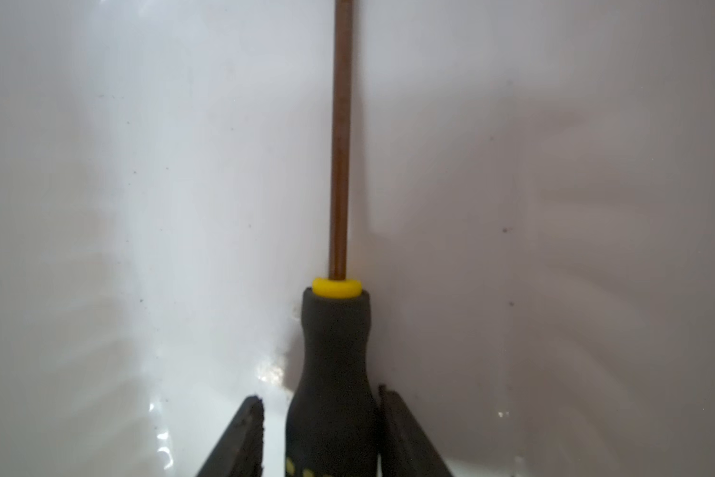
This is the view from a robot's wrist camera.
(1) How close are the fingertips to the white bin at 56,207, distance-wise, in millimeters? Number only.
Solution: 97
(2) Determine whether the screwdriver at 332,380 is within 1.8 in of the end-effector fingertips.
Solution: yes
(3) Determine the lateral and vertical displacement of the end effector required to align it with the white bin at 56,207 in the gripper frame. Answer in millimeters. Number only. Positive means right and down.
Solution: -77, -52
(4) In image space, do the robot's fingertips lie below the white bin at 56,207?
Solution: yes
